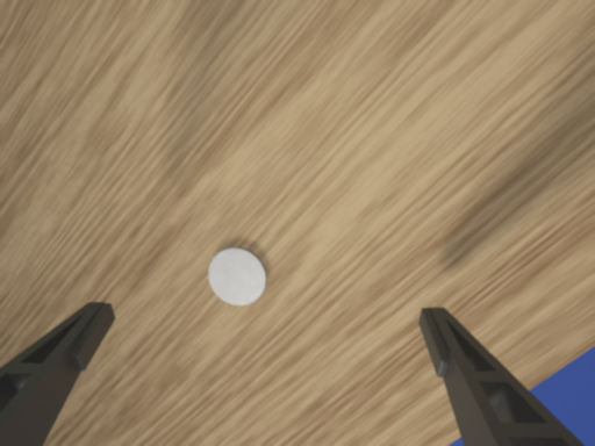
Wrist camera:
> Tell me how far into the scene the coin at column 237, row 275 sits, measured from the camera.
Around 127 millimetres.
> Checking: how far is the spot at pixel column 473, row 204 from my camera right now?
Around 111 millimetres.
> Judge whether the spot at pixel column 210, row 439 lies more than 70 millimetres away from the camera. Yes or no?
Yes.
> how far away is the spot at pixel column 396, row 318 from the coin at column 237, row 275
Around 53 millimetres.
> The spot at pixel column 156, row 174 to the spot at pixel column 516, row 35, how far?
Around 112 millimetres.
